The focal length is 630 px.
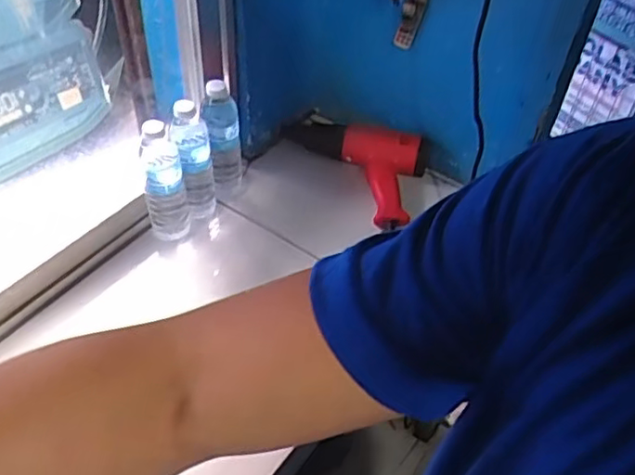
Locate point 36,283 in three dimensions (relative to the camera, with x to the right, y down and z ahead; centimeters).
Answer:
(-41.5, 6.8, 93.6)

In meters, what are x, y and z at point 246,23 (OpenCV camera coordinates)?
(-0.124, -0.375, 1.110)

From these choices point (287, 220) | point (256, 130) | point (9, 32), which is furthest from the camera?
point (256, 130)

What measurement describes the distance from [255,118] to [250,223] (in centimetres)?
22.8

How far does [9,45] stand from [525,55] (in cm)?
68.4

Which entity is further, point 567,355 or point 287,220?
point 287,220

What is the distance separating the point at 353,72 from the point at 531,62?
0.466 metres

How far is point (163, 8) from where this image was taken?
1138 millimetres

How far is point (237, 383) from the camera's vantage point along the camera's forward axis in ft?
0.946

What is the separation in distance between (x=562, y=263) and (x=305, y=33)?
1086mm

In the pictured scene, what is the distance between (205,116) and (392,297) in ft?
2.858

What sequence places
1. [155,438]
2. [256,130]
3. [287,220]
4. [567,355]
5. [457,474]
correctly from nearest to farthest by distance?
[567,355]
[155,438]
[457,474]
[287,220]
[256,130]

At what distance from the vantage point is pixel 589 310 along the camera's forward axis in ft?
0.796

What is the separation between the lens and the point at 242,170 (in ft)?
3.964

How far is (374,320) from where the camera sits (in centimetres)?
27.3

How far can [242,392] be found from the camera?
0.286 meters

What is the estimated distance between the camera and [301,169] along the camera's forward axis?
1194 mm

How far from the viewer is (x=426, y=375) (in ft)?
0.892

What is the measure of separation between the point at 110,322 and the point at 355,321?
85.3 cm

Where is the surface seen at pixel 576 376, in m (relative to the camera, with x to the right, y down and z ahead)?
(0.099, 0.053, 0.242)

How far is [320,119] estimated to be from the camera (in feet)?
4.601

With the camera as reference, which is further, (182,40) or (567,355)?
(182,40)

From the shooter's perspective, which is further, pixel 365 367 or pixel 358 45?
pixel 358 45
